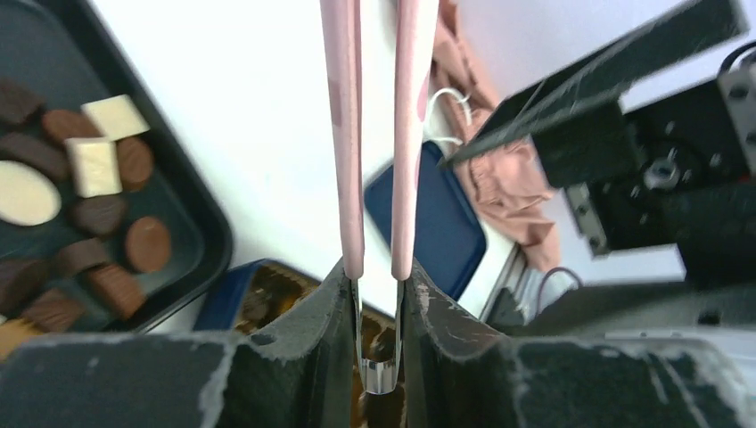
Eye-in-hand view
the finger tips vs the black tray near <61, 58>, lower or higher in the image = lower
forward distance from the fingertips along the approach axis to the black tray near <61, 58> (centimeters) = 17
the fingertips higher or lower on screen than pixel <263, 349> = higher
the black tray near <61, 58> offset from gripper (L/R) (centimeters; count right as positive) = -21
